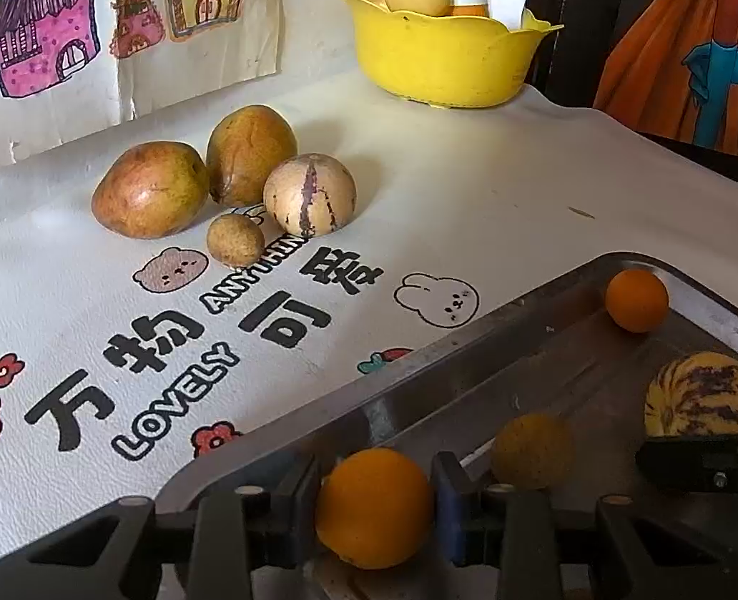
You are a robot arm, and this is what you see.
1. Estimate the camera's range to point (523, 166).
About 399 mm
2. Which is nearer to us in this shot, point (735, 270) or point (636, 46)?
Point (735, 270)
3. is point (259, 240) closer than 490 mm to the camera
Yep
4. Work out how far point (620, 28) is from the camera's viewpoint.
About 711 mm
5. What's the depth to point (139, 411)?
About 185 mm
